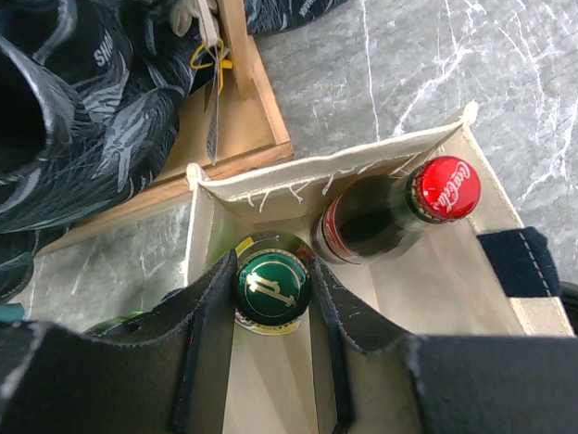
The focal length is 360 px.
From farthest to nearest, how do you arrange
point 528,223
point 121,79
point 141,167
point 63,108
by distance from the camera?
point 528,223, point 141,167, point 121,79, point 63,108

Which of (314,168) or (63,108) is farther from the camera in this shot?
(314,168)

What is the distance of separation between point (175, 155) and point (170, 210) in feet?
0.208

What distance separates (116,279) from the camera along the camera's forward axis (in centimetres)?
41.1

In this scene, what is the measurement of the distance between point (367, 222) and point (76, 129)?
0.518 feet

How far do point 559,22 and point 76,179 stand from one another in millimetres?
605

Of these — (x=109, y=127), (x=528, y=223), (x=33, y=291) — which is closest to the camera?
(x=109, y=127)

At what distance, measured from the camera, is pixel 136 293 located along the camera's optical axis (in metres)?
0.411

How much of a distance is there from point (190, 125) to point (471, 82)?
359 mm

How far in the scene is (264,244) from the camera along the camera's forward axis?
6.32 inches

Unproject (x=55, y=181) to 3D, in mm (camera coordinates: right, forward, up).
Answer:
(-114, 175, 17)

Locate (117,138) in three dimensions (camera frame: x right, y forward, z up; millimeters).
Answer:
(-103, 217, 47)

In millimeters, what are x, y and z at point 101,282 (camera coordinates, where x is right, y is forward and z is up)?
(-214, 410, -74)

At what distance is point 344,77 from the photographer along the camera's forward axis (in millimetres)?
456

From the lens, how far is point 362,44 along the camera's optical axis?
1.517 feet

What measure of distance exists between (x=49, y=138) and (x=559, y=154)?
549 millimetres

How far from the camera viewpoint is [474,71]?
466 millimetres

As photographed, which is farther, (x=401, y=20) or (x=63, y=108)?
(x=401, y=20)

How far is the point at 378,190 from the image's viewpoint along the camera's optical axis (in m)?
0.207

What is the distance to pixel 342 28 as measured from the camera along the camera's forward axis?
1.521ft

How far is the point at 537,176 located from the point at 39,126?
521 mm

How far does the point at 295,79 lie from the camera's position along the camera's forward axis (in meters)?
0.452
